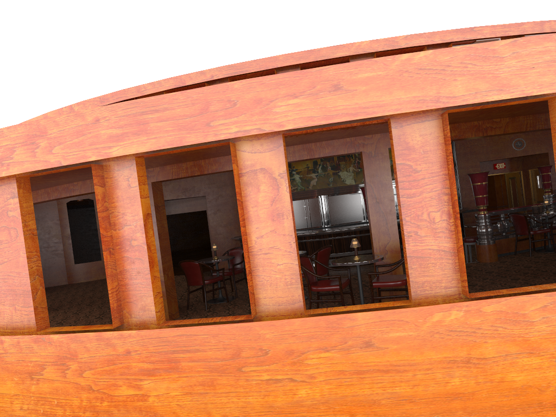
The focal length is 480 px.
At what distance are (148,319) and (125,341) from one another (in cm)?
27

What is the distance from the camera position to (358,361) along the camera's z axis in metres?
3.71

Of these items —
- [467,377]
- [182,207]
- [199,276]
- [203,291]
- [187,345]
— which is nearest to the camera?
[467,377]

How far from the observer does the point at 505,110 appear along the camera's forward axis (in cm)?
555

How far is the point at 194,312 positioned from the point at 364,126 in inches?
156

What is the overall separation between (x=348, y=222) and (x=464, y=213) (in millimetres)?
3781

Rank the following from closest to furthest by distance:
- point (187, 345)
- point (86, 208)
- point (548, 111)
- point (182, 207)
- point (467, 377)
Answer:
point (467, 377) < point (187, 345) < point (548, 111) < point (182, 207) < point (86, 208)

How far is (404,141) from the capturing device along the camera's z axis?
382cm

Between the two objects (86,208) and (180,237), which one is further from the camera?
(180,237)

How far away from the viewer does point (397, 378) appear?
3679 millimetres

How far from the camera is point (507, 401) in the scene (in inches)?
143

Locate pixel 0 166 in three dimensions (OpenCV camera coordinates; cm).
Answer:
(-253, -44, 438)

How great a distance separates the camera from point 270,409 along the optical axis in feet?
12.6

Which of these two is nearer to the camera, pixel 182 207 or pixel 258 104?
pixel 258 104

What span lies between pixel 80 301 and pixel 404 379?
8274mm

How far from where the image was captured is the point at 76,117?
4.10m

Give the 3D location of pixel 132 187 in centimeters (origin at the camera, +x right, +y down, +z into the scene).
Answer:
(-128, -25, 423)

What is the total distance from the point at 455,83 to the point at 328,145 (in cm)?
283

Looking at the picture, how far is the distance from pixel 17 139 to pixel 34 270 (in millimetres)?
1206

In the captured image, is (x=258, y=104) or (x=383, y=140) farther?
(x=383, y=140)

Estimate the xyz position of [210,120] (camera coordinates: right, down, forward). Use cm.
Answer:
(-53, -75, 381)

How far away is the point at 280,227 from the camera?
3.97 metres

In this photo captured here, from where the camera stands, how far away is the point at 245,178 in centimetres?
400
